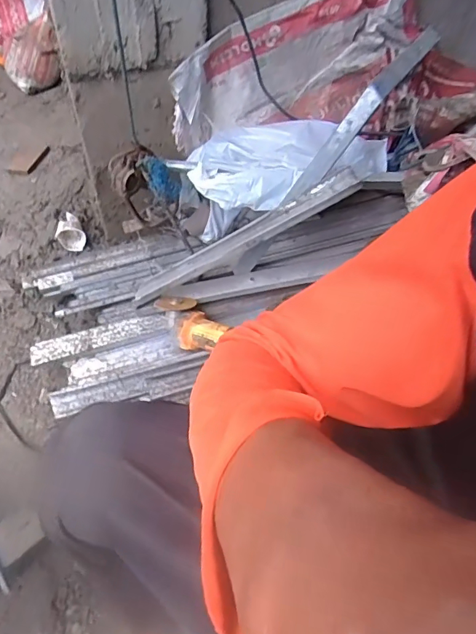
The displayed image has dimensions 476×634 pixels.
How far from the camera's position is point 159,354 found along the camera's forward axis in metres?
0.93

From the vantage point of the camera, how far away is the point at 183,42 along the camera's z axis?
0.89m

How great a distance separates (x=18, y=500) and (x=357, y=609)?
2.709 ft

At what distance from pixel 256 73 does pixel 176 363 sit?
2.221 ft

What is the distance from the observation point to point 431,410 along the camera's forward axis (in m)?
0.24

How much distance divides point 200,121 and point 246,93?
12.4 cm

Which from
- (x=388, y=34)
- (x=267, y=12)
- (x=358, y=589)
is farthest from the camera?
(x=388, y=34)

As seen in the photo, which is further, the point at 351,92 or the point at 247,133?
the point at 351,92

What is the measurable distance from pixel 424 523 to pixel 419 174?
91.8 cm

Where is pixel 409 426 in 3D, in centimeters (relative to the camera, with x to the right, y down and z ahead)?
(9.0, 5.8, 24.7)

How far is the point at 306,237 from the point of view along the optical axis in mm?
1072

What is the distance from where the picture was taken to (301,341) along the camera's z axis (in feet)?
0.90

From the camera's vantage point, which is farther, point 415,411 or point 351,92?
point 351,92

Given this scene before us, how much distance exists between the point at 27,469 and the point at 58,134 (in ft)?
4.00

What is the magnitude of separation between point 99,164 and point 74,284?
28.8 centimetres

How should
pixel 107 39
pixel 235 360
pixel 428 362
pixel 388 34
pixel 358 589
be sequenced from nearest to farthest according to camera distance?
pixel 358 589
pixel 428 362
pixel 235 360
pixel 107 39
pixel 388 34

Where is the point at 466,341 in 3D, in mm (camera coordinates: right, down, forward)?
(106, 11, 221)

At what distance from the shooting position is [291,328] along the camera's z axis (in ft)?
0.92

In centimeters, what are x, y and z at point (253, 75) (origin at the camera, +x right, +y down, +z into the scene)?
(3.2, -54.6, 102.0)

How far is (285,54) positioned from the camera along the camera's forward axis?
1.01m

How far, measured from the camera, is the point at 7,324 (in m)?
1.03

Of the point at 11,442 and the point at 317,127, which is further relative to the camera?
the point at 317,127

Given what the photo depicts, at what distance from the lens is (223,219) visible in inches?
40.66
